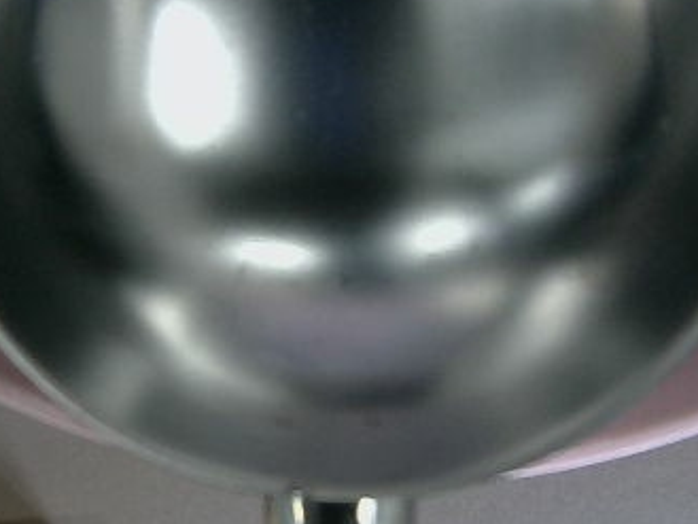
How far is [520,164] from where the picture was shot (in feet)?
0.396

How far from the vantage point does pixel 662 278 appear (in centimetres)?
11.8

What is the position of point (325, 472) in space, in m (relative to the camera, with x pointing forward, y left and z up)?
(0.120, 0.003, -0.026)

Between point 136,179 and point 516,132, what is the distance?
0.152ft

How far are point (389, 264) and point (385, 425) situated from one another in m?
0.020

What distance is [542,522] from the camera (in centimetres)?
24.3

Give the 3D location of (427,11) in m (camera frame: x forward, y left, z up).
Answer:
(0.119, -0.009, 0.030)

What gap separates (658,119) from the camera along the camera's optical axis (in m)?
0.123

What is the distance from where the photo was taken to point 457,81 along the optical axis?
0.391 feet

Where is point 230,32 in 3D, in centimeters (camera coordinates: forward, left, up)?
(11.7, 1.4, 2.7)

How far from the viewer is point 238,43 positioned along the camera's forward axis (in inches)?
4.61

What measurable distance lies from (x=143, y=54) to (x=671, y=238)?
0.066 metres

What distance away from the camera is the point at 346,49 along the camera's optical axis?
4.63 inches

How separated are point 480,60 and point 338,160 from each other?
0.021 m

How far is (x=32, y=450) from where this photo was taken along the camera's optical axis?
0.234 metres

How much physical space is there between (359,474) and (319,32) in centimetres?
5.3

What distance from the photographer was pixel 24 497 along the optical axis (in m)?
0.239

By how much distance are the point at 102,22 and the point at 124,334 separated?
0.127 ft
